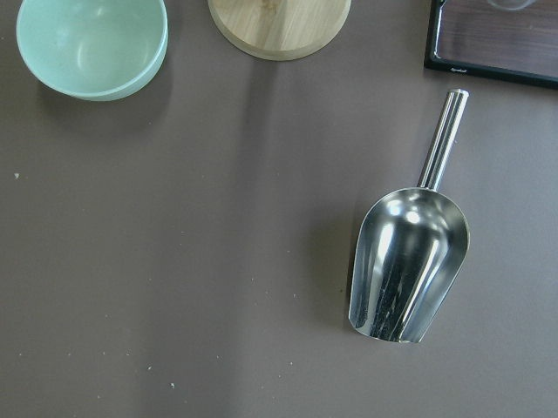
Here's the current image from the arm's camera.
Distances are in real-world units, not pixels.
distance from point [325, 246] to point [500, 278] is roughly 17.3 cm
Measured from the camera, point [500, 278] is 39.5 cm away.
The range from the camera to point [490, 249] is 39.8 cm.
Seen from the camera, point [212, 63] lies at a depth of 41.7 cm.
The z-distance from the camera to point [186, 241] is 39.5 cm.
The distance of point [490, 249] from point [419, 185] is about 10.7 cm.
